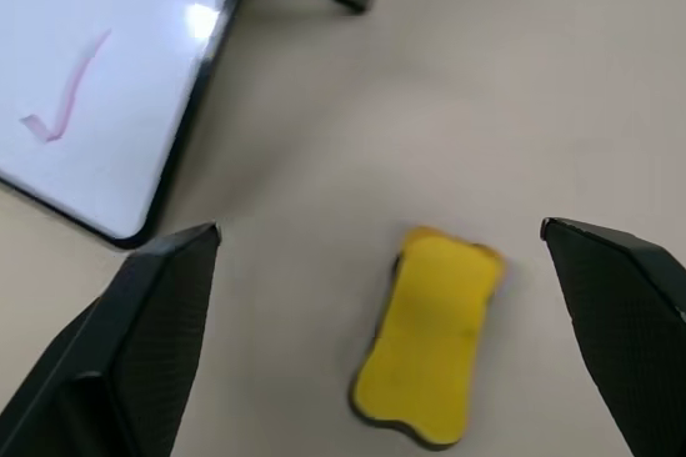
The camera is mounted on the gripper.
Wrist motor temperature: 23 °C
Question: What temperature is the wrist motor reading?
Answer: 23 °C

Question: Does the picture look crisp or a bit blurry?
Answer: A bit blurry

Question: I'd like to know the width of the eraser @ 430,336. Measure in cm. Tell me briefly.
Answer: 3.2 cm, roughly.

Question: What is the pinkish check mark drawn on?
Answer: The whiteboard

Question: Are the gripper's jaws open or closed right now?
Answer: The gripper's jaws are open.

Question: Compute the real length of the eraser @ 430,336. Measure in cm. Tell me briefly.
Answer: Estimated 6.5 cm.

